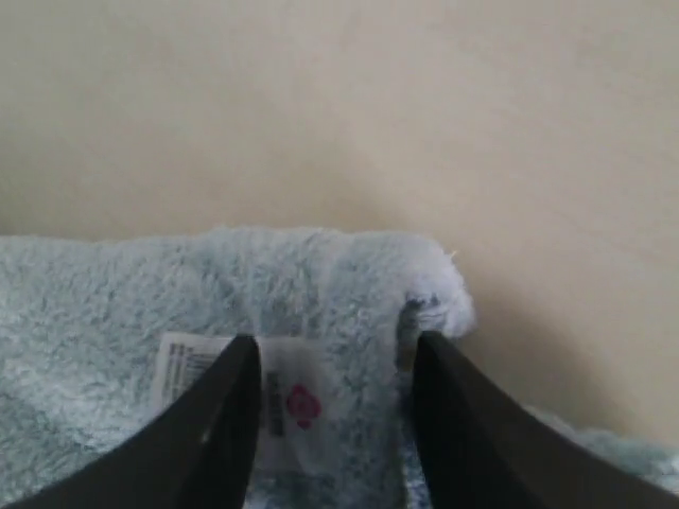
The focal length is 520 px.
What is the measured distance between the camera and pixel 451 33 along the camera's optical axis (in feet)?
0.471

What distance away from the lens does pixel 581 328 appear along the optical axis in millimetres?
125

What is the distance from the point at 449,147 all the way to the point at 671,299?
0.063 m

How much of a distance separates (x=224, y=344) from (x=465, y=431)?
0.065m

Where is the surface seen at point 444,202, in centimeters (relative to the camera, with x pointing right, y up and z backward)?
(2.8, 0.8, -13.9)

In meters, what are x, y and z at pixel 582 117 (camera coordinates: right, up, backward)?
(0.060, 0.029, -0.130)

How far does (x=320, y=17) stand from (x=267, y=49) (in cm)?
1.9

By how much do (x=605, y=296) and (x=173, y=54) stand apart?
14.9 centimetres

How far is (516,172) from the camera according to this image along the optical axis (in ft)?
0.438

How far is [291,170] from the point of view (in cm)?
15.6

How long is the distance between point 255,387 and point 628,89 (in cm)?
11.0

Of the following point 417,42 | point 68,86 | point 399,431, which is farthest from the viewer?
point 68,86

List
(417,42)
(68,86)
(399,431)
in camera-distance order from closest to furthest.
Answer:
(399,431) < (417,42) < (68,86)

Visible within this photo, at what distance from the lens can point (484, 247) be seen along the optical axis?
134 mm

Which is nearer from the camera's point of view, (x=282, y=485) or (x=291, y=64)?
(x=282, y=485)

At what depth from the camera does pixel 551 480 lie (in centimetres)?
6.6

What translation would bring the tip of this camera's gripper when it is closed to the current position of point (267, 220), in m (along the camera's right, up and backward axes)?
(-0.021, 0.036, -0.037)

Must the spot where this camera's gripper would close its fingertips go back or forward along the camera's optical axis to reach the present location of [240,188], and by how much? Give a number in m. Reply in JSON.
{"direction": "forward", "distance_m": 0.042}

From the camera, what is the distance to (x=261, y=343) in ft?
0.400

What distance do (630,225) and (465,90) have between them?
0.053 meters

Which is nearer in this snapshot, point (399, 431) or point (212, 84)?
point (399, 431)

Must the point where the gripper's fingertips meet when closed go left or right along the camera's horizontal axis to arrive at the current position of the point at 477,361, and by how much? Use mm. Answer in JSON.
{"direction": "right", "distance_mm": 36}

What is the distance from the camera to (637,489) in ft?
0.211

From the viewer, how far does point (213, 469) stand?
74 mm

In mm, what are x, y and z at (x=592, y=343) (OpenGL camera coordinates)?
(60, -26, -123)

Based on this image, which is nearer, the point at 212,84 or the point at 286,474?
the point at 286,474

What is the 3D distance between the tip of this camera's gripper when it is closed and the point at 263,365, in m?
0.017
